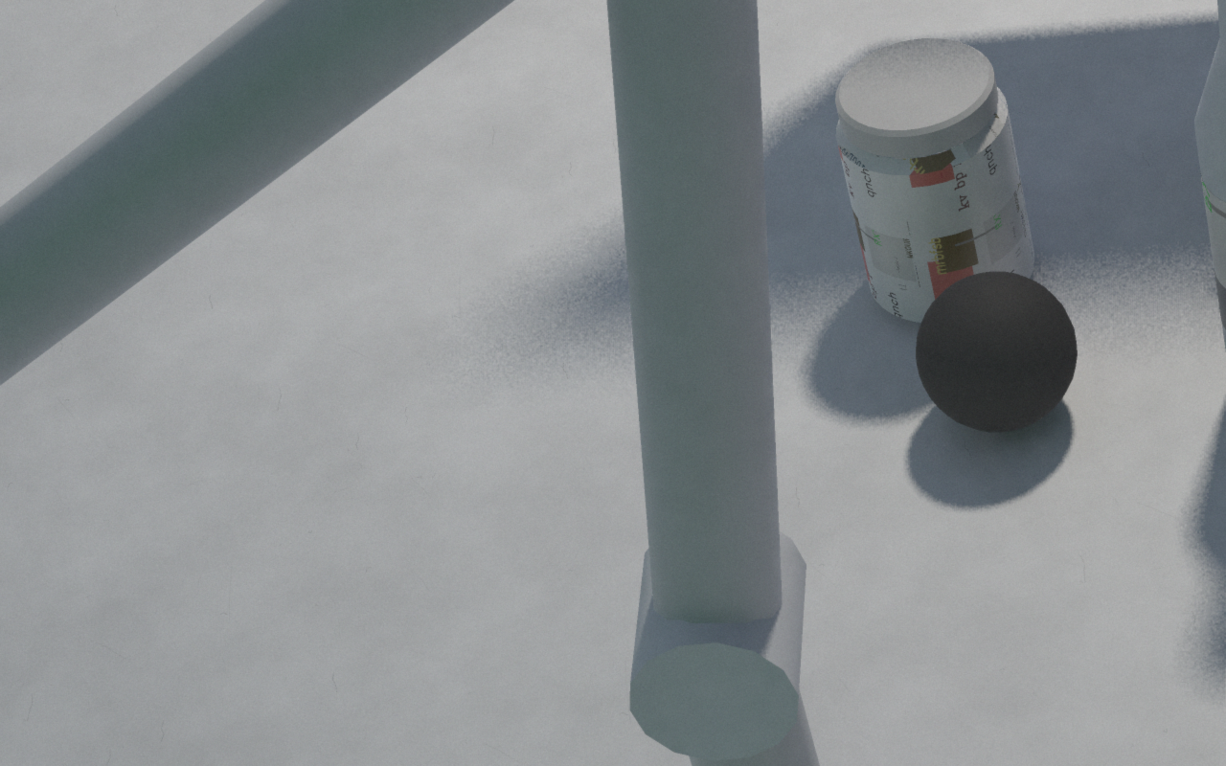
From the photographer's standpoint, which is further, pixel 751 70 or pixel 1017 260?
pixel 1017 260

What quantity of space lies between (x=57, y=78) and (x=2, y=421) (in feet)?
0.907

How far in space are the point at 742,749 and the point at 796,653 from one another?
3.8cm

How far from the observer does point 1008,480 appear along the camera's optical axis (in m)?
1.403

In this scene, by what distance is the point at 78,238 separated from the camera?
0.995m

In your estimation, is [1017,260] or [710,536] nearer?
[710,536]

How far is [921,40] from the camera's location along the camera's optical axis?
146.1 cm

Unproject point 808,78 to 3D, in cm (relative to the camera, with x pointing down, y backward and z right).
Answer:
(-14.7, -164.6, 9.5)

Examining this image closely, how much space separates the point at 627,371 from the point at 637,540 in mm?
111

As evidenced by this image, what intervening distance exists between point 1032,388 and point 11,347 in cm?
50.7

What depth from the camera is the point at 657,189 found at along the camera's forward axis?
99.2 cm

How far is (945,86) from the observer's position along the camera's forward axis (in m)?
1.432

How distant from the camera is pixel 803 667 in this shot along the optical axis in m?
1.348

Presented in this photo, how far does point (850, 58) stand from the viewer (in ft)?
5.414

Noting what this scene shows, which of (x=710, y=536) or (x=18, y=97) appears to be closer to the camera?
(x=710, y=536)

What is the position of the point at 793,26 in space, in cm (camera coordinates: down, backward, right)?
(-17.6, -168.1, 8.9)

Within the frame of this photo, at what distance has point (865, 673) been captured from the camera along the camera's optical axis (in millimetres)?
1338

